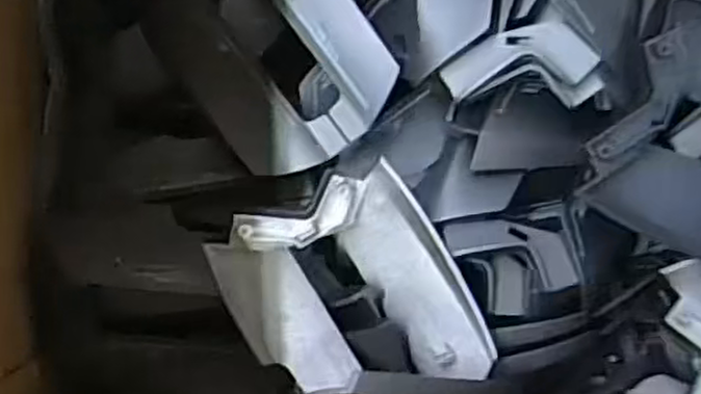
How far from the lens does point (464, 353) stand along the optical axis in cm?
21.9

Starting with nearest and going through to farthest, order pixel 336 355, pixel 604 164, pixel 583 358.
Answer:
pixel 604 164 < pixel 336 355 < pixel 583 358

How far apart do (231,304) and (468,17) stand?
0.324 feet

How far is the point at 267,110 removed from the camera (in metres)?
0.23

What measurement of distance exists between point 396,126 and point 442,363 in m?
0.07

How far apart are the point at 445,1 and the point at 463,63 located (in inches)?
0.64

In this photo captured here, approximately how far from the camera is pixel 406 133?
24.2 centimetres

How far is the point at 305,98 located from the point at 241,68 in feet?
0.07

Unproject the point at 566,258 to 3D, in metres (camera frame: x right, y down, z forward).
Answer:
(0.060, 0.017, 0.219)

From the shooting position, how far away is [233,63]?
230 mm

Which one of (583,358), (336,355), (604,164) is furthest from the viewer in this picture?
(583,358)

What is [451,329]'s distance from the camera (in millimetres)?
220

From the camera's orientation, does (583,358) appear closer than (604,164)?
No

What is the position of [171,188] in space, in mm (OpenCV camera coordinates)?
(-54, -2, 238)

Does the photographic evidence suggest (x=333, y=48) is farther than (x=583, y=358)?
No

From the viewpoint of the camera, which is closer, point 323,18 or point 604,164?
point 604,164

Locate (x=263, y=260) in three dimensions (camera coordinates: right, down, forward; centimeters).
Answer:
(-2.5, 1.8, 22.2)

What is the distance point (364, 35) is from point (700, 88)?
90 millimetres

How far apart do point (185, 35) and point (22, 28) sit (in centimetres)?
4.8

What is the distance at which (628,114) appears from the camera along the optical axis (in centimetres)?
20.2

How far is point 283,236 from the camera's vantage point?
8.35 inches

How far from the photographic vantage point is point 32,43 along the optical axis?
0.793 feet

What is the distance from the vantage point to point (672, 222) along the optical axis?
21.1cm
